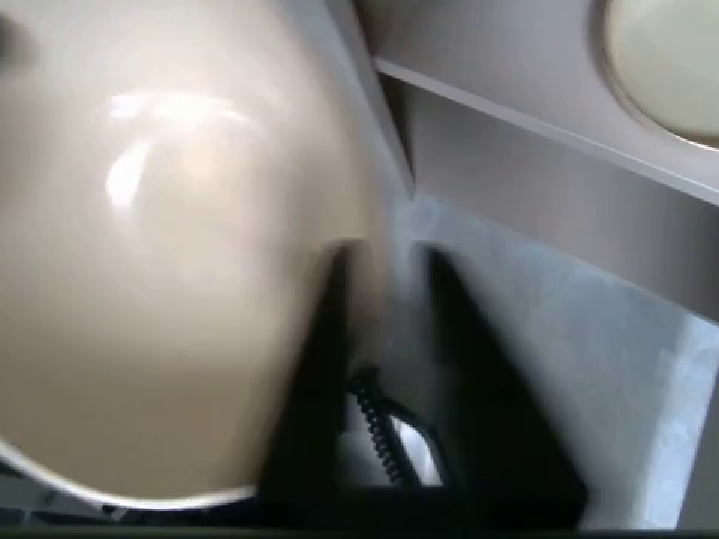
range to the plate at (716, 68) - 0.251 m.
